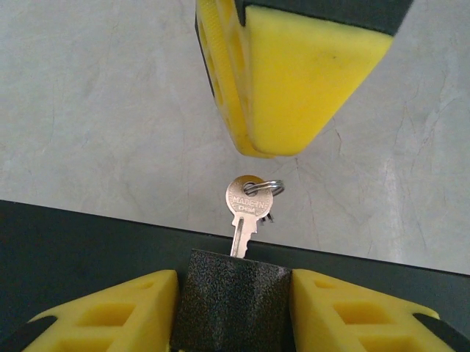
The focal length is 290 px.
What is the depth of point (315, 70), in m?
0.067
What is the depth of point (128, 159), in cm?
29.9
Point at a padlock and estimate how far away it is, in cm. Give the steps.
Location: (231, 308)
Edges: (181, 298), (289, 320)
Size in the image = sqrt((289 - 181)^2 + (320 - 298)^2) = 110 px
Physical size: about 3.2 cm
Depth = focal length * physical size / size in the image = 290 * 3.2 / 110 = 8.4 cm
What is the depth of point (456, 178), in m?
0.289
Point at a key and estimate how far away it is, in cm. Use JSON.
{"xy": [248, 209], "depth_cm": 9.7}
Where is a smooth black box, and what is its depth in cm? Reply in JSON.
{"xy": [73, 257], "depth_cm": 9.6}
